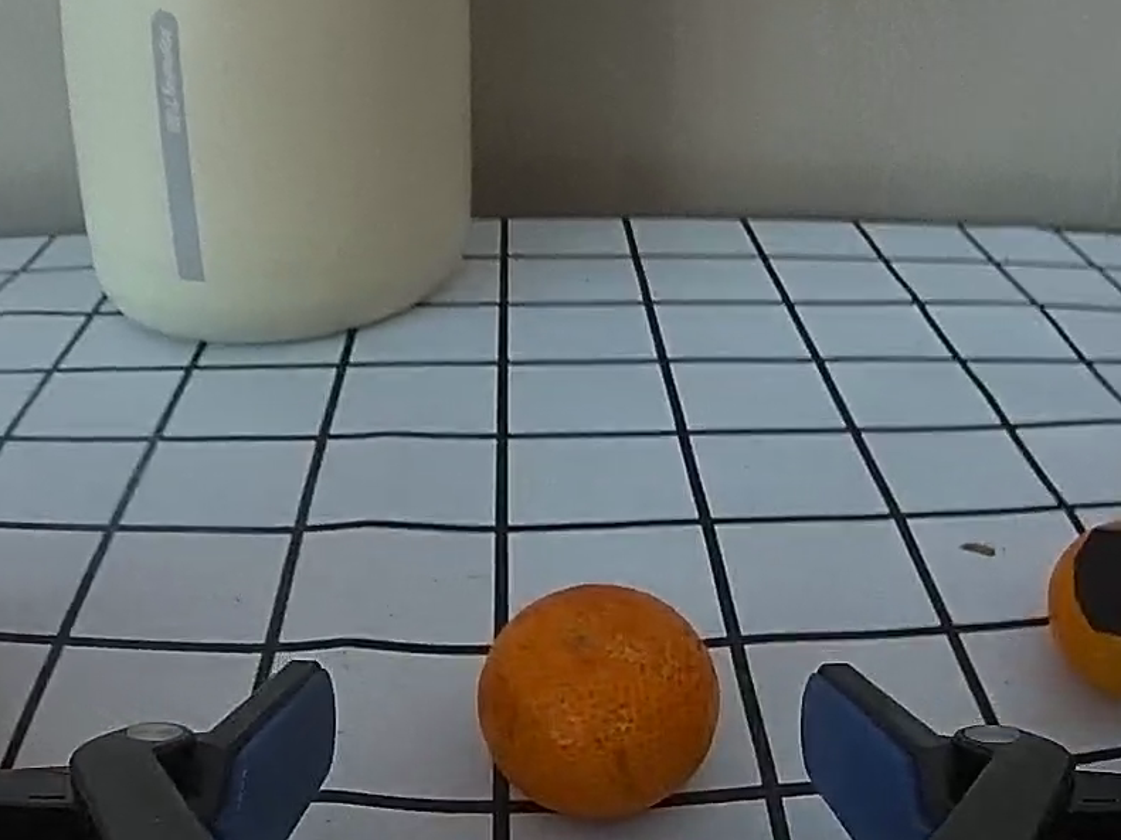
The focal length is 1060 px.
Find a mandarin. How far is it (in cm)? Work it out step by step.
Position in the image: (597, 691)
Endpoints: (487, 747), (709, 655)
Span in pixels = √((709 − 487)² + (747 − 655)²) = 240 px
True span ≈ 3.9 cm
Distance = focal length × true span ÷ span in pixels = 1060 × 3.9 ÷ 240 = 17.2 cm
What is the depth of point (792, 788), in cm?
17.9
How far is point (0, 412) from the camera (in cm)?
28.2
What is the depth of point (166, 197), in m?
0.29
